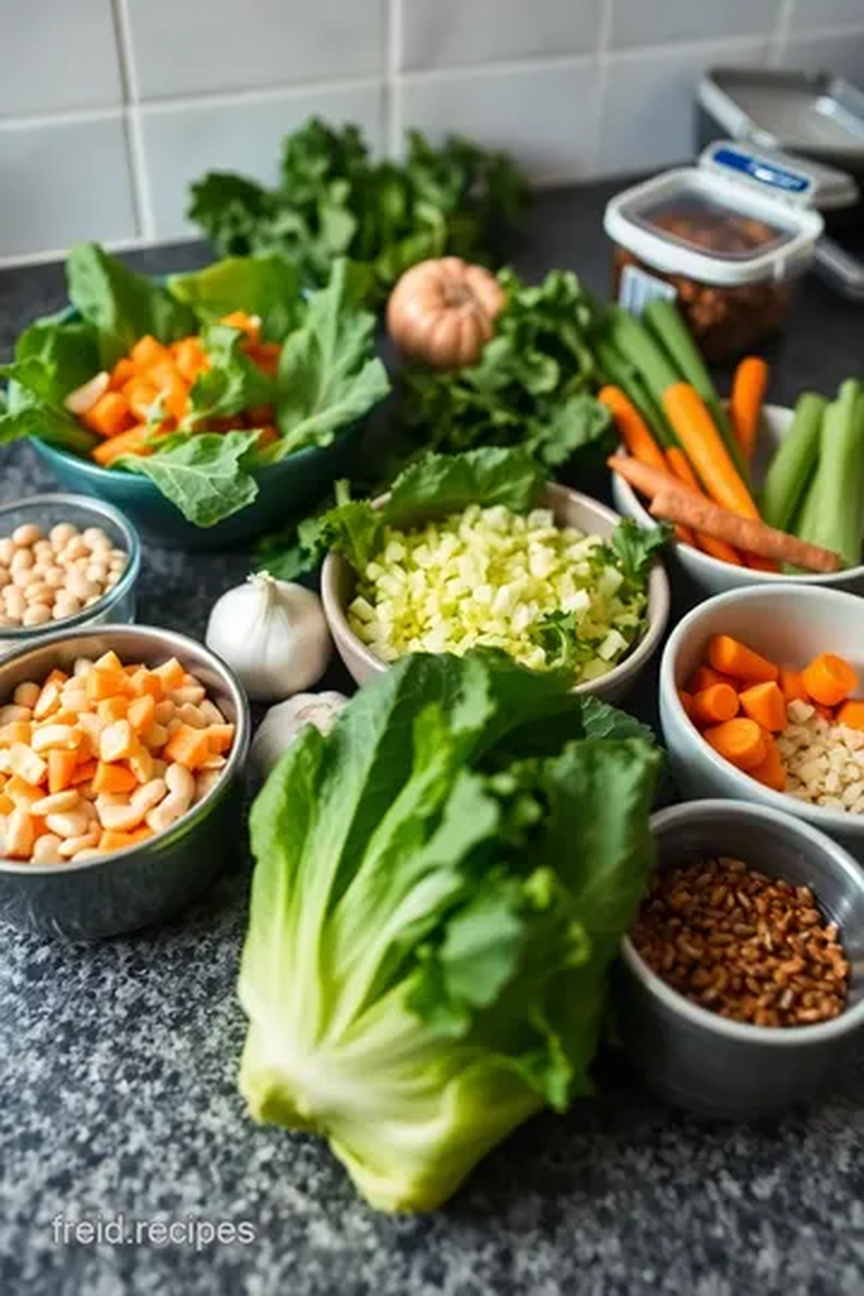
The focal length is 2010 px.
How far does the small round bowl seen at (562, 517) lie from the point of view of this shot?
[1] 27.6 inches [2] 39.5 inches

2

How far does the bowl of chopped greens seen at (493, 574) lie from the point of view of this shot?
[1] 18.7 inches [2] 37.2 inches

2

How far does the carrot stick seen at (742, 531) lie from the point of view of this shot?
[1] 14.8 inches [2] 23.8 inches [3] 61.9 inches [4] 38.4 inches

4

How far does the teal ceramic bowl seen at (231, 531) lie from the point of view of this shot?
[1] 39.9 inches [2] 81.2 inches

1

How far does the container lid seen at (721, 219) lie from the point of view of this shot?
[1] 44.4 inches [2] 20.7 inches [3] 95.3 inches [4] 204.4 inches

1

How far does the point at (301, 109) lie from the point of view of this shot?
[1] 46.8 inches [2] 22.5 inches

1

